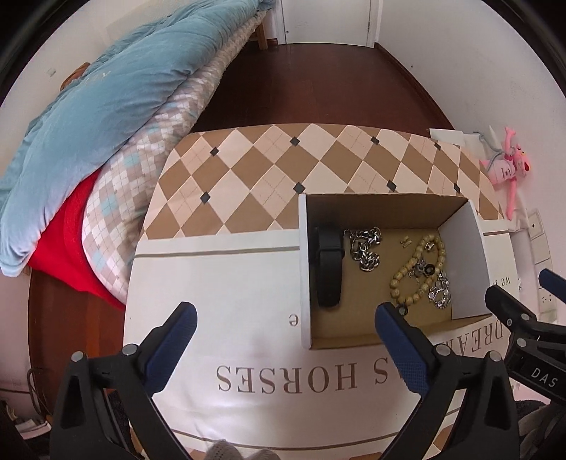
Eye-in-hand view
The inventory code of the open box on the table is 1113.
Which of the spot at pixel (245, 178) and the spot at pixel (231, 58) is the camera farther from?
spot at pixel (231, 58)
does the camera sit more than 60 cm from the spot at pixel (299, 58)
yes
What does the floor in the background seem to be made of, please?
Dark reddish-brown wood
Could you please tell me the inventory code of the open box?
It is 1113.
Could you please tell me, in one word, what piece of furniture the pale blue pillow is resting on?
Bed
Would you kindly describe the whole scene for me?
A white table with a brown and beige diamond pattern stands in a bedroom, and an open box holding beads, metal chains and a black curved item sits on it. To the left is a bed with blue, red and patterned fabrics, and a pink object is by the wall on the right. Black and blue gripper parts are visible along the bottom and right edges.
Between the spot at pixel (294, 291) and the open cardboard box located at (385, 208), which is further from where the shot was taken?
spot at pixel (294, 291)
